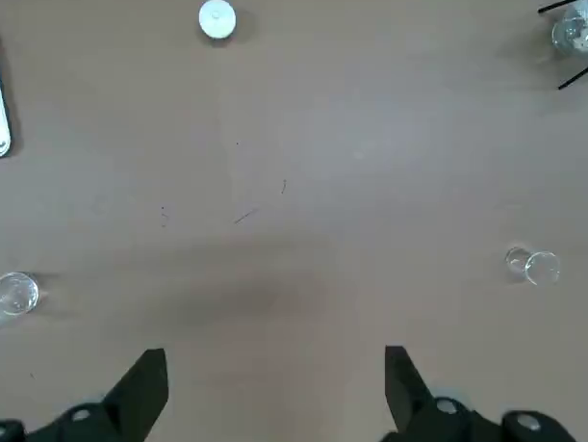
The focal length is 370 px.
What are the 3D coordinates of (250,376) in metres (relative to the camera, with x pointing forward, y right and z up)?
(0.616, -0.071, -0.256)

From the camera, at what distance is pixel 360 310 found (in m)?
0.60

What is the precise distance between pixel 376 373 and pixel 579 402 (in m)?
0.34

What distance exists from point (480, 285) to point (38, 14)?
2.627ft

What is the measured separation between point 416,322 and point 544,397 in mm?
248

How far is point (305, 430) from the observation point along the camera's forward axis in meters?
0.62

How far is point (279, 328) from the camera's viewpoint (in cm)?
60.6

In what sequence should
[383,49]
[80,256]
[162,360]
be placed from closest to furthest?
1. [162,360]
2. [383,49]
3. [80,256]

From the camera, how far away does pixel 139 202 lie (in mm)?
592

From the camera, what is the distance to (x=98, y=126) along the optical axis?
0.58 m

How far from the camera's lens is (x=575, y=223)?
0.57 m

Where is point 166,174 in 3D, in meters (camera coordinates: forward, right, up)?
(0.586, -0.200, 0.073)

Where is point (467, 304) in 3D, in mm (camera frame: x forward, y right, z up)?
(591, 278, -134)

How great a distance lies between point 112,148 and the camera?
0.58m

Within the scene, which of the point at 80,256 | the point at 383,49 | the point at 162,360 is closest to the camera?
the point at 162,360

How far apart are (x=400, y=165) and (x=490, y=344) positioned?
1.069 feet

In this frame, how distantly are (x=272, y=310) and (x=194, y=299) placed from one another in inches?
5.01

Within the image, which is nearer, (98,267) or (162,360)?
(162,360)

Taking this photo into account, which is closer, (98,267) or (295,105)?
(295,105)

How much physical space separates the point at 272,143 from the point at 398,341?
0.38 metres

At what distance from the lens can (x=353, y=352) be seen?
0.61 metres

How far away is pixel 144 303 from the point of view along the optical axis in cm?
60.9

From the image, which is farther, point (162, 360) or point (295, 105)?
point (295, 105)
